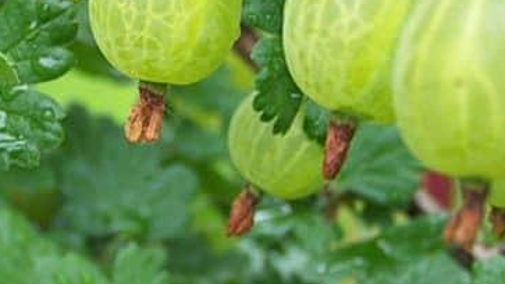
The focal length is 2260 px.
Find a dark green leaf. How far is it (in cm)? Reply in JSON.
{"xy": [274, 85], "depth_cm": 27.0}
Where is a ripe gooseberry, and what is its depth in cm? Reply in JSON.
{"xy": [491, 70], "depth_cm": 19.8}
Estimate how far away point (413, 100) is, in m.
0.20
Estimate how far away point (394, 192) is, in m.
0.36
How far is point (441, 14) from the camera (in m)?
0.20
